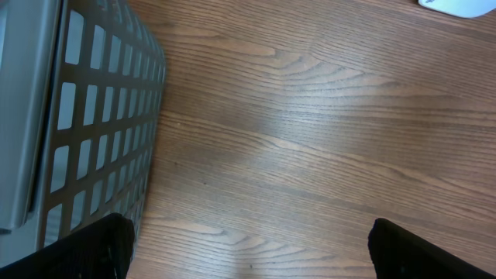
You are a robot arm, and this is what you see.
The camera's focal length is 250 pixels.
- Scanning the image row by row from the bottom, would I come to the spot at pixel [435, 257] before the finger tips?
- Yes.
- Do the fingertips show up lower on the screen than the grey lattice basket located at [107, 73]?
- Yes.
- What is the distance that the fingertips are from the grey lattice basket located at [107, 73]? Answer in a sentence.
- The grey lattice basket is located 15cm from the end effector's fingertips.
